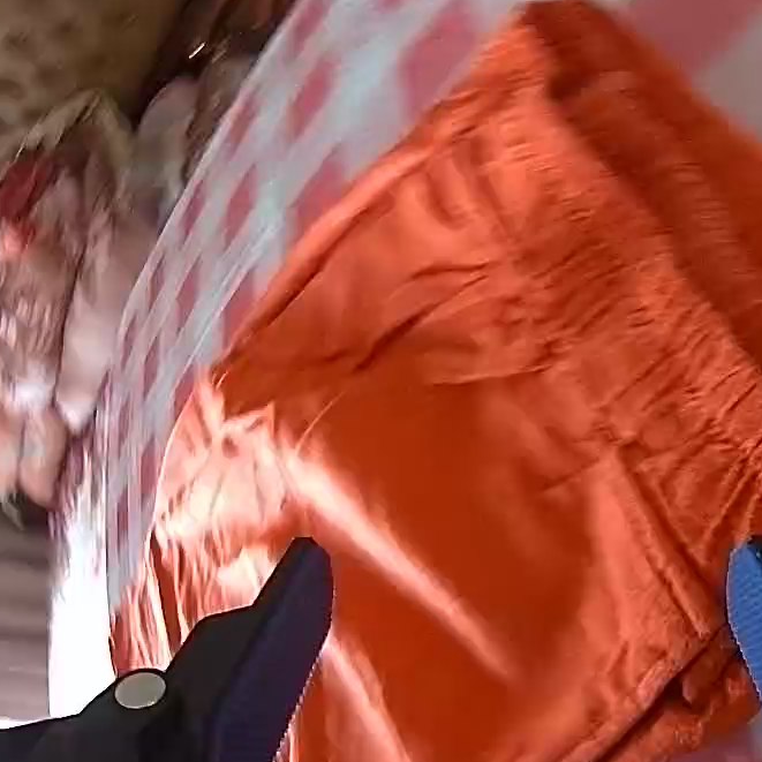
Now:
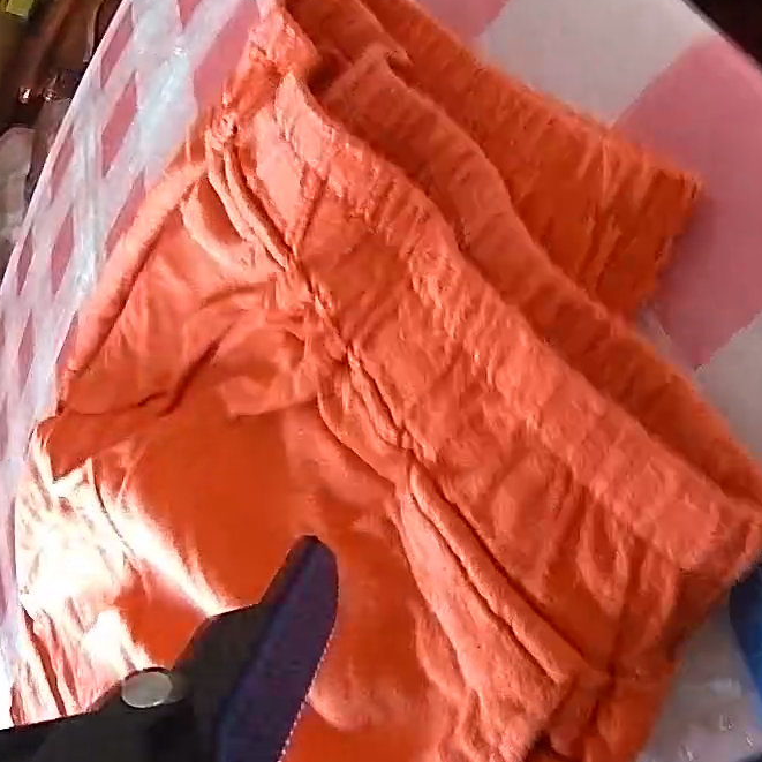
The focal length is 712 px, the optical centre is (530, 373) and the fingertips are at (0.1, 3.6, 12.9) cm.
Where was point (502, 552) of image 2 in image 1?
[677, 522]
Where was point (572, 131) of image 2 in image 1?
out of view
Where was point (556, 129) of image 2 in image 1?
out of view
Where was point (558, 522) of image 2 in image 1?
[727, 501]
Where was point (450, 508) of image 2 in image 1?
[637, 482]
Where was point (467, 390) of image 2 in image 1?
[669, 383]
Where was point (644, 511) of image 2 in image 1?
out of view
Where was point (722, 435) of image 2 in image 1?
out of view
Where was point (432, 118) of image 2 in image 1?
[666, 145]
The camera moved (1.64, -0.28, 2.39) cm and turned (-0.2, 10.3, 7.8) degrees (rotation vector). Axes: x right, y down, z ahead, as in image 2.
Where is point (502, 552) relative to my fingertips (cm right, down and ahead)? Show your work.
Same point in image 1: (677, 522)
Lens distortion: too large to triangulate
Estimated depth ≈ 12.1 cm
Right of the camera = (x − centre x) × depth ÷ focal length = (502 − 530) × 12.1 ÷ 712 = -0.5 cm
Down from the camera = (y − centre y) × depth ÷ focal length = (552 − 373) × 12.1 ÷ 712 = 3.0 cm
From the fingertips = (right, down, depth) − fingertips = (-0.5, 3.0, 12.1) − (0.1, 3.6, 12.9) = (-0.6, -0.6, -0.8) cm
Is that point where the fingertips would close? yes
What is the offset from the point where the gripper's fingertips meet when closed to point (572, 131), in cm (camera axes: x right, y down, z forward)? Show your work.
Same point in image 1: out of view, so can't triangulate
Estimated depth ≈ 13.6 cm
Right of the camera ≈ 0.8 cm
Down from the camera ≈ -4.8 cm
From the fingertips = (right, down, depth) − fingertips = (0.8, -4.8, 13.6) − (0.1, 3.6, 12.9) = (0.7, -8.4, 0.7) cm
Is that point where the fingertips would close? no
